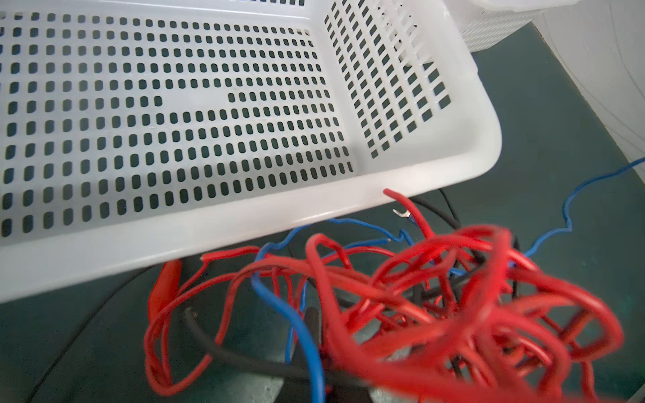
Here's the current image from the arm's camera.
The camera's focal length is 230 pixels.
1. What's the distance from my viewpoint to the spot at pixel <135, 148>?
16.8 centimeters.
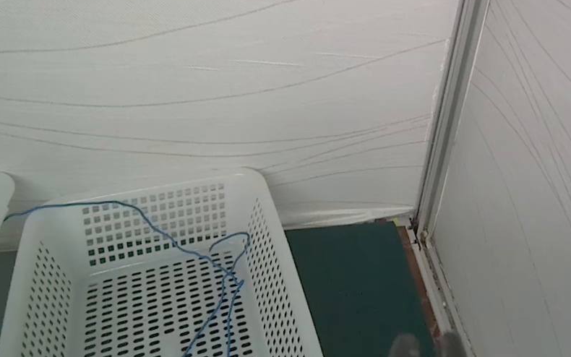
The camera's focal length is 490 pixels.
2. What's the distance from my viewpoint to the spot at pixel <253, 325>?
67.7 centimeters.
